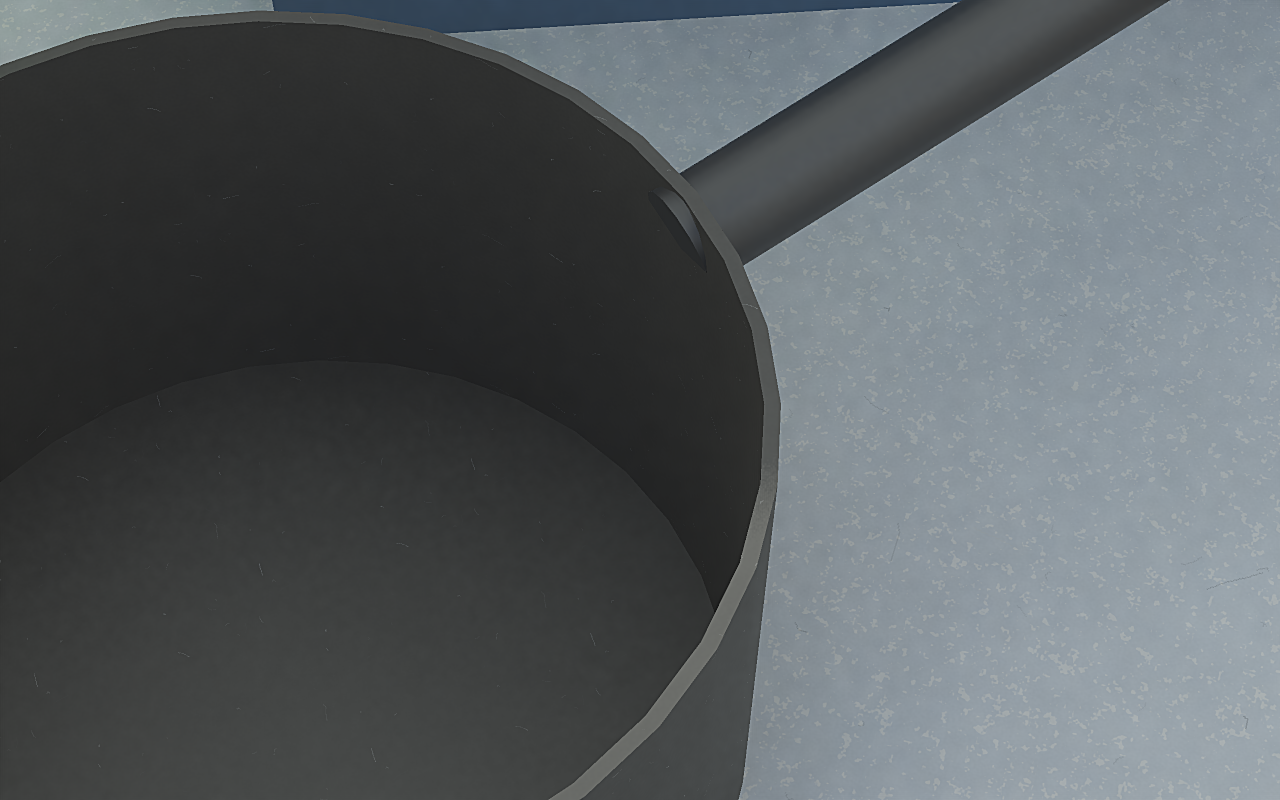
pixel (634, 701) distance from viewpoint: 21.1 inches
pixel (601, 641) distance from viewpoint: 21.5 inches
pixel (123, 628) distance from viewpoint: 21.6 inches
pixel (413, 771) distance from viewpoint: 20.7 inches
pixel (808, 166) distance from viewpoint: 18.7 inches
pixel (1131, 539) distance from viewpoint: 22.2 inches
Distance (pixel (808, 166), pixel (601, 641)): 5.0 inches
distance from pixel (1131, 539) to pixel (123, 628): 8.9 inches
